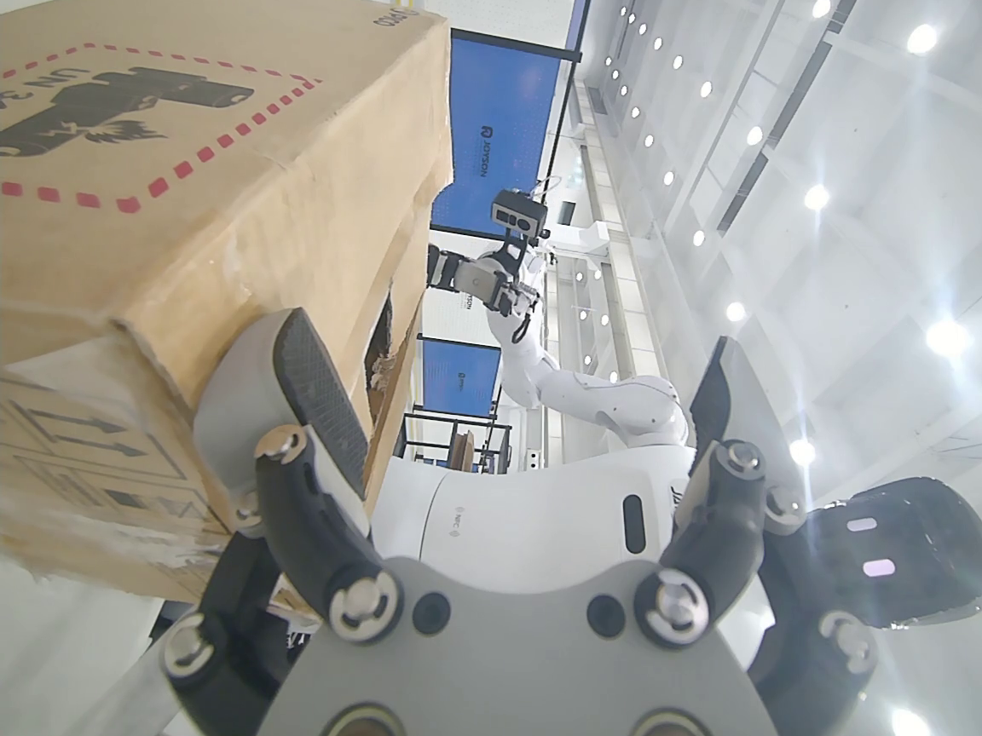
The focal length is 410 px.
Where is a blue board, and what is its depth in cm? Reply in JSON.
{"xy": [501, 89], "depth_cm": 280.2}
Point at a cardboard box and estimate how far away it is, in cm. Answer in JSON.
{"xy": [217, 152], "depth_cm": 9.4}
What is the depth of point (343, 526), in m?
0.07
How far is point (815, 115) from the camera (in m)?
4.34
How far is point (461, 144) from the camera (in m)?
3.10
